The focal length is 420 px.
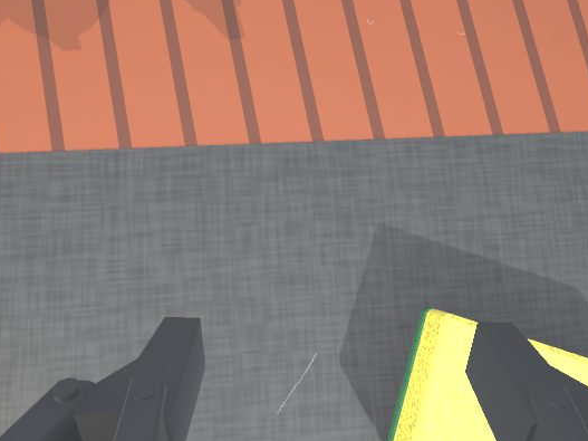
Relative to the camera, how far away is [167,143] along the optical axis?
195 millimetres

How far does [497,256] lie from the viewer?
0.199 meters

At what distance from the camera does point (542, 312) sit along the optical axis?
0.198 meters

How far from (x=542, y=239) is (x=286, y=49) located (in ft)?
0.511

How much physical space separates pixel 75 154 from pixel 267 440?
0.154 meters

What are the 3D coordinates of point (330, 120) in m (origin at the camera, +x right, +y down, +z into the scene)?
(0.018, -0.049, 0.201)

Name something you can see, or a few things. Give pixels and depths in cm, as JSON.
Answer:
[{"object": "sponge", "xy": [449, 403], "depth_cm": 16.5}]

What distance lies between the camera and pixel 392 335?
0.632 feet

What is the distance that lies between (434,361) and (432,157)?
0.094m

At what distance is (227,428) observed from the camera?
0.185 m

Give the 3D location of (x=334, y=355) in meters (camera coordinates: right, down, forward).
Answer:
(0.018, 0.061, 0.190)

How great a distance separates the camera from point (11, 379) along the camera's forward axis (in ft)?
0.593

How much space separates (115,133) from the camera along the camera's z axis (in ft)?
0.635

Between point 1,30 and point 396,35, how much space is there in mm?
191

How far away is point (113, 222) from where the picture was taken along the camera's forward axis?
0.189 metres

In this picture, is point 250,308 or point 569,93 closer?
point 250,308

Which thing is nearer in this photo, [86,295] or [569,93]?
[86,295]
